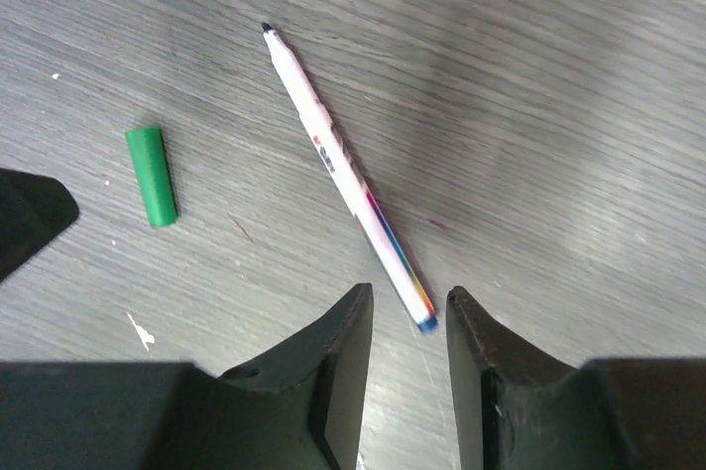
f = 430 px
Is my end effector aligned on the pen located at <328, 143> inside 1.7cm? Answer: No
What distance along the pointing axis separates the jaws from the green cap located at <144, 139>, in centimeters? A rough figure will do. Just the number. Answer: 6
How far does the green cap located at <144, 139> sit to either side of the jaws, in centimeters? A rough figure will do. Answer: 10 left
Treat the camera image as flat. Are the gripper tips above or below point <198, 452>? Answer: Above
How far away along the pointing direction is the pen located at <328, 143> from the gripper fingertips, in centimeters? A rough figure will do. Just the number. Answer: 5
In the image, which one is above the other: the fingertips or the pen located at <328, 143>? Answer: The pen located at <328, 143>
